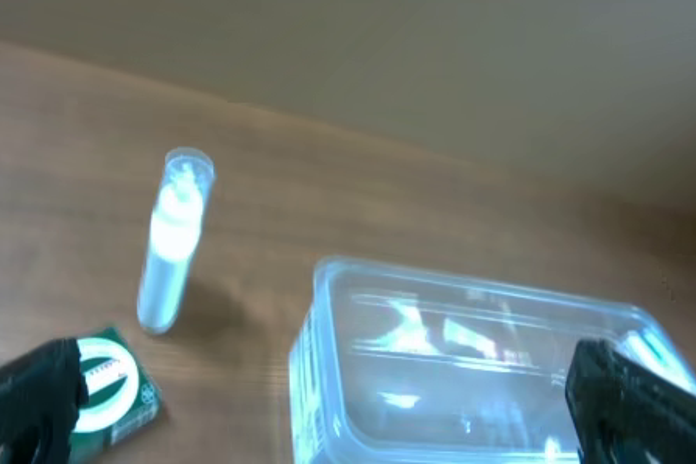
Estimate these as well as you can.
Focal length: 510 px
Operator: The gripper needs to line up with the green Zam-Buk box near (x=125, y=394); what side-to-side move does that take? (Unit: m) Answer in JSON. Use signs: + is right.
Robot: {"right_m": -0.123}
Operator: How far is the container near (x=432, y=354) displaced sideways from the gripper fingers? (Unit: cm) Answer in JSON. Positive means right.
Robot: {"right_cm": 8.9}
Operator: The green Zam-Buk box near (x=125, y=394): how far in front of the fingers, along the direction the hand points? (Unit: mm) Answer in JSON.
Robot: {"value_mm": 145}
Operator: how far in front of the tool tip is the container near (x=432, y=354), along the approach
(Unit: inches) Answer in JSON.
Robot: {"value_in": 10.3}
